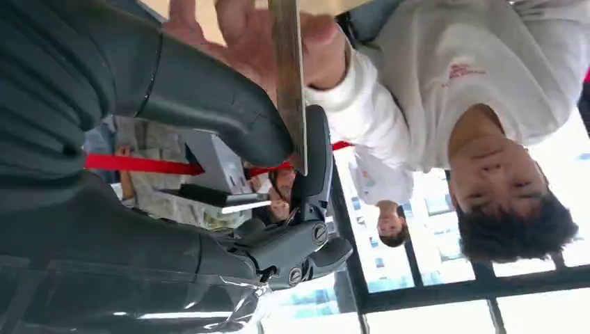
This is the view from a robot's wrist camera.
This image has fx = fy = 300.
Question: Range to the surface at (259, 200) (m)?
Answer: The depth is 1.42 meters.

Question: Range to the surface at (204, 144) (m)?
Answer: The depth is 1.28 meters.

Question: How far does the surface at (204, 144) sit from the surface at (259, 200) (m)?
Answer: Straight line: 0.36 meters.

